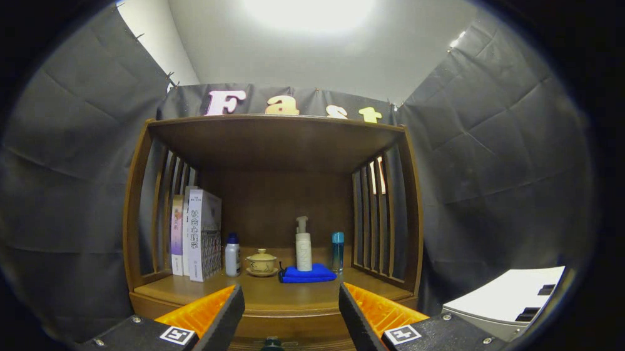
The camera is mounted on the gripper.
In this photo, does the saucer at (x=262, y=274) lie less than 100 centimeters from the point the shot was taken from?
Yes.
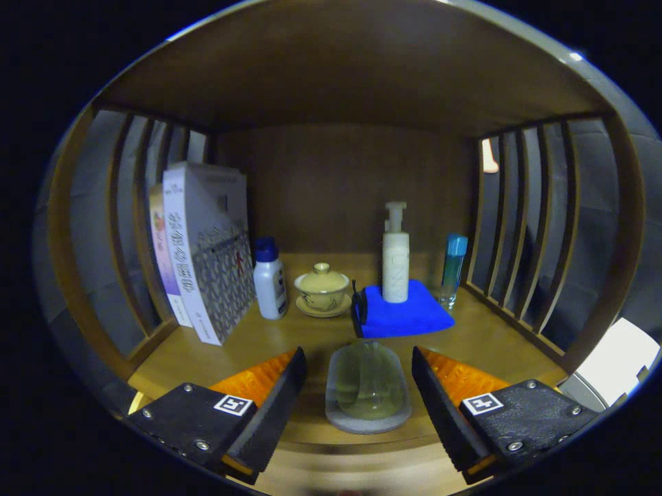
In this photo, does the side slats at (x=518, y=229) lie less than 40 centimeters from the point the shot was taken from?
Yes.
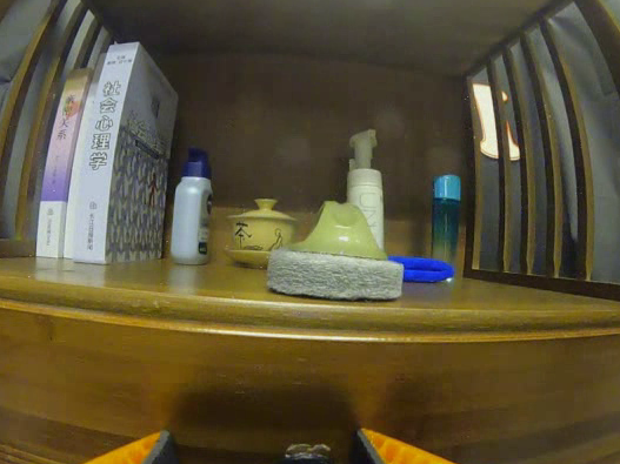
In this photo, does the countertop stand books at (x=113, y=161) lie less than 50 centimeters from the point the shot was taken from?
Yes.
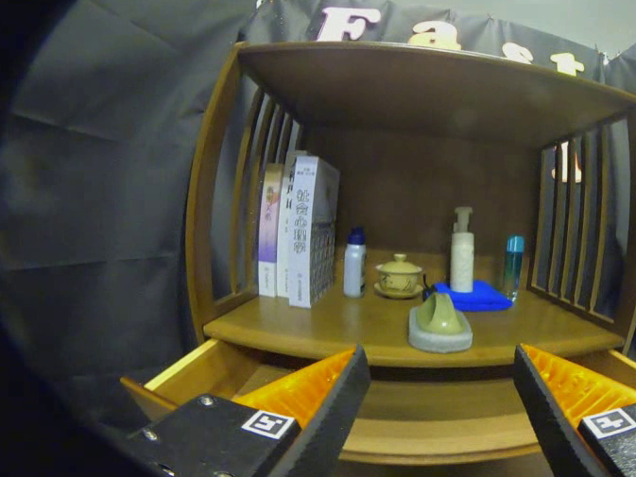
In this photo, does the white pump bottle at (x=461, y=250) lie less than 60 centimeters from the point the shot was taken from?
Yes.
